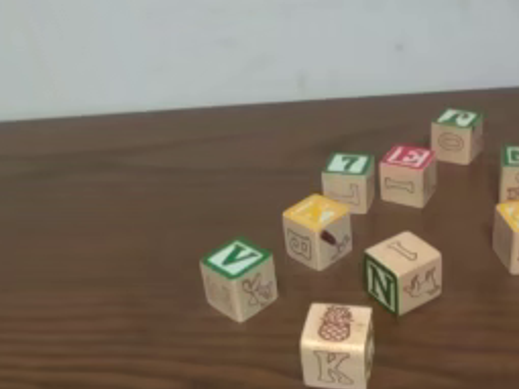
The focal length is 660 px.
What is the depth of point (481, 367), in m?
0.319
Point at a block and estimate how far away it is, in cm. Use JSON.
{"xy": [401, 261], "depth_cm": 34.7}
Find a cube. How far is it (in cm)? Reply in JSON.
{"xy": [239, 269], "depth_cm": 35.6}
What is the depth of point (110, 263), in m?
0.427
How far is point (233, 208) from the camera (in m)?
0.468
